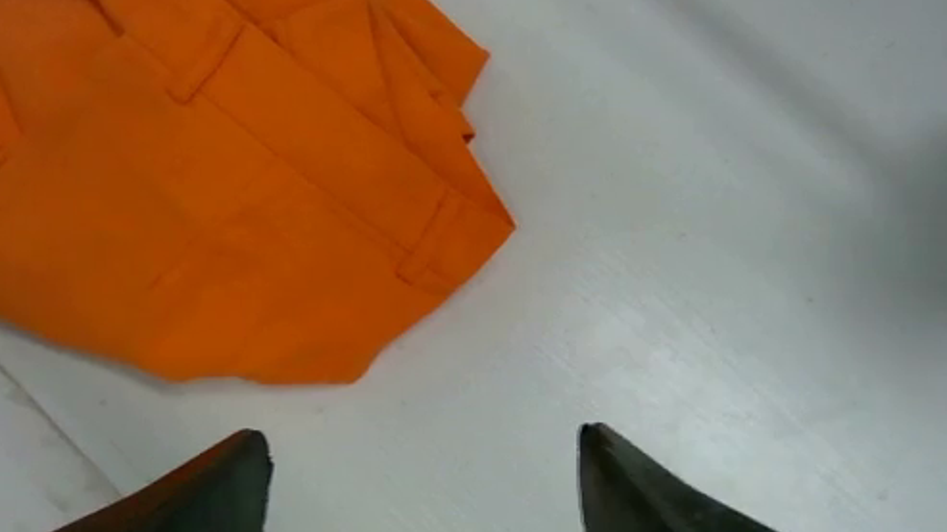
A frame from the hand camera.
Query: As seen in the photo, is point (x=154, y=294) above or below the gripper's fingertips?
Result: above
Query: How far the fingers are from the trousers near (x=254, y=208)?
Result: 274 millimeters
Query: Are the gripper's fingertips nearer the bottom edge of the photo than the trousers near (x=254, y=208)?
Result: yes
